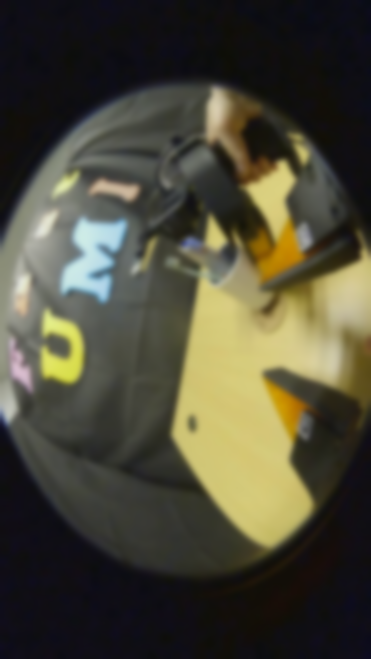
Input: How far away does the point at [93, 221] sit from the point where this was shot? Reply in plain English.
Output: The point at [93, 221] sits about 551 mm away.
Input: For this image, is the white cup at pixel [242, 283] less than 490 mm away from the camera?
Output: yes
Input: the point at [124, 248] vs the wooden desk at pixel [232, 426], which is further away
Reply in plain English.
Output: Probably the point at [124, 248].
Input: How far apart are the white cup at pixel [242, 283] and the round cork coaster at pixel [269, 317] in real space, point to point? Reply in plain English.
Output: My estimate is 105 mm.
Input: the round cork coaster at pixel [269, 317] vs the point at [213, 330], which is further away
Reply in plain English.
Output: The farther one is the point at [213, 330].
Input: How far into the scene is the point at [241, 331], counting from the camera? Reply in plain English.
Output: 330 mm or so.
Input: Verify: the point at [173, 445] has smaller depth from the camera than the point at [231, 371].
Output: no
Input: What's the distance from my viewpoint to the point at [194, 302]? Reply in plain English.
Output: Around 786 mm.
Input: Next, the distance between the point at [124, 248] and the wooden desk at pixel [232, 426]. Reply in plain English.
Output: It comes to 811 mm.
